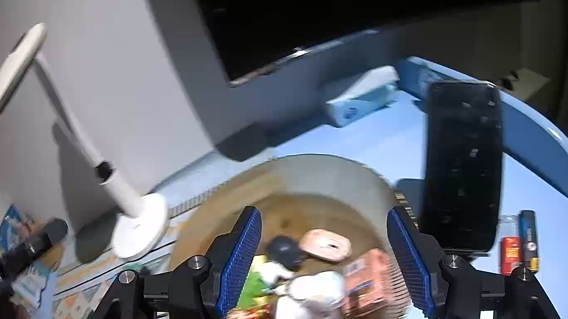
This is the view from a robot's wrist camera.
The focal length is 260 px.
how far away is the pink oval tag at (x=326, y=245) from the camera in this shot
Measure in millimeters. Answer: 275
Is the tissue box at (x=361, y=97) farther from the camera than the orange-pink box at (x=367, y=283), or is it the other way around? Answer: tissue box
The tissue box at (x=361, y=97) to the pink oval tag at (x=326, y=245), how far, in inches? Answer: 11.1
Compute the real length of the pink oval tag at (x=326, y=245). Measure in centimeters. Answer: 6.0
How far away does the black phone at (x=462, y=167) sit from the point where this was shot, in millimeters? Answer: 206
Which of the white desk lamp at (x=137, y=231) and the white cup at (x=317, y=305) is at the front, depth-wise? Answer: white cup
